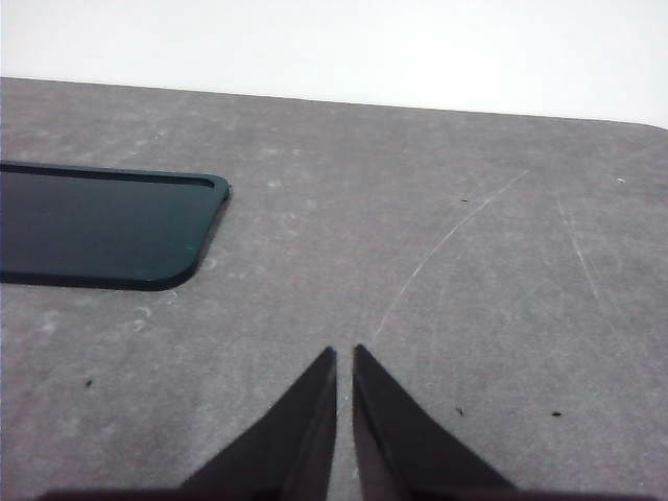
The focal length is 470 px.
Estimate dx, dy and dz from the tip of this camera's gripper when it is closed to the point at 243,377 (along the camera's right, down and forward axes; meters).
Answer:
(-0.055, 0.041, 0.135)

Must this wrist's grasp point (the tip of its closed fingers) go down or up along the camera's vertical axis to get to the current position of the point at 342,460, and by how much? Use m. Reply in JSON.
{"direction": "down", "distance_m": 0.070}

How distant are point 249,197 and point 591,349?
296mm

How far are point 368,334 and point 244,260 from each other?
0.372 feet

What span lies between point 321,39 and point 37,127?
366 mm

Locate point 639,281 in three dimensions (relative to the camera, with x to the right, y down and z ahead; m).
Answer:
(0.230, 0.025, 0.366)

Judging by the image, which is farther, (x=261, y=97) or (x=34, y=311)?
(x=261, y=97)

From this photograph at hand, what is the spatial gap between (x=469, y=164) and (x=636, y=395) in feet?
1.048

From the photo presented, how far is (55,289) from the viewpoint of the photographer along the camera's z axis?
1.001 ft

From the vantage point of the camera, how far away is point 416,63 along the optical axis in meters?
0.659

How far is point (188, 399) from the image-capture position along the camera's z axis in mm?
244

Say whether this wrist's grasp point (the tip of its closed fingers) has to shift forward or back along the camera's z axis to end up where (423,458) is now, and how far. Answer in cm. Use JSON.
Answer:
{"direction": "back", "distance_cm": 5.0}

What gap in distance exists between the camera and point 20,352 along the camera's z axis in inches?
10.25

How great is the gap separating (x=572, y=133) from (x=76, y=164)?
60.6 centimetres

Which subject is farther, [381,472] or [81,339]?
[81,339]

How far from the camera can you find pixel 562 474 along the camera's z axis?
225 mm

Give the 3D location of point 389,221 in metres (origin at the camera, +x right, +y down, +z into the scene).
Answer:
(0.042, -0.024, 0.413)

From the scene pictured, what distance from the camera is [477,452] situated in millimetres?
232

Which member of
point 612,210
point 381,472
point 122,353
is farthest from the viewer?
point 612,210

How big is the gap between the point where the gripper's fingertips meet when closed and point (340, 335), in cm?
16.9

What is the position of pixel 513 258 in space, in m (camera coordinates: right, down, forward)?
(0.137, 0.007, 0.380)

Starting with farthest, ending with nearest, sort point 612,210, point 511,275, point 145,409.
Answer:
point 612,210, point 511,275, point 145,409

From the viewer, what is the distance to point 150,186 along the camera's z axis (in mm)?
422

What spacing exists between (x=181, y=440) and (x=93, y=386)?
6.0cm

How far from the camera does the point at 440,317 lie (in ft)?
1.025

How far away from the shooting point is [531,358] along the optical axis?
0.946ft
